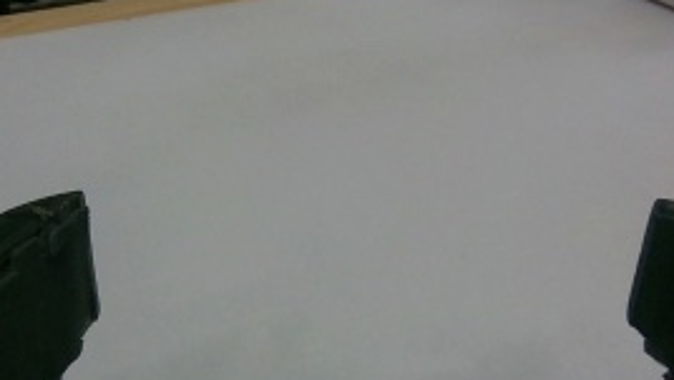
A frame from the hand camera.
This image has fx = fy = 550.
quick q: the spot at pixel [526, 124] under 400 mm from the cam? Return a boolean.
true
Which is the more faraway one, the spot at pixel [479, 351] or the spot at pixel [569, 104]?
the spot at pixel [569, 104]
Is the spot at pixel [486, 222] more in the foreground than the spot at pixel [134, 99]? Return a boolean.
true
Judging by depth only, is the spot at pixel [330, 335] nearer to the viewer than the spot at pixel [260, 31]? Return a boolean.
true
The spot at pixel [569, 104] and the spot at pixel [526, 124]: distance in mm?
about 36 mm
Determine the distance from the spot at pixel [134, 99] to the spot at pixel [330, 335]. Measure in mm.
about 185 mm
